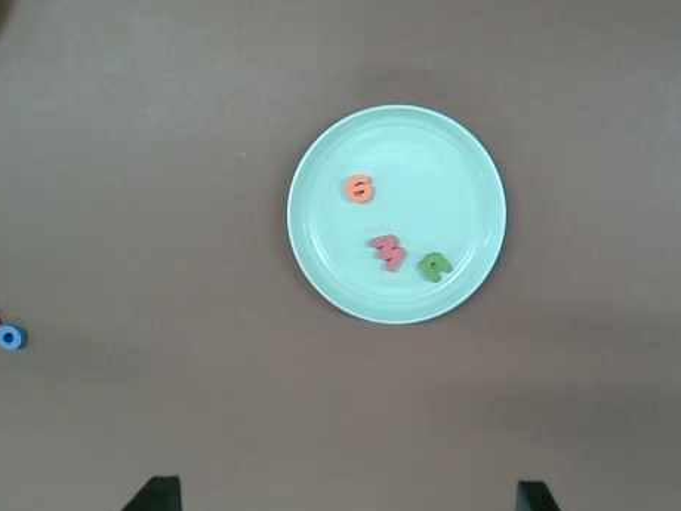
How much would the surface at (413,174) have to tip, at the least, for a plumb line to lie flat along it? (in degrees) 87
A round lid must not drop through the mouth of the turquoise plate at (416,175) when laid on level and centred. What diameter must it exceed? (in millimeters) 188
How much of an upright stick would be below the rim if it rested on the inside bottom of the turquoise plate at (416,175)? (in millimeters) 18
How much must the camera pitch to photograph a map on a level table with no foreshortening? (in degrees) 10
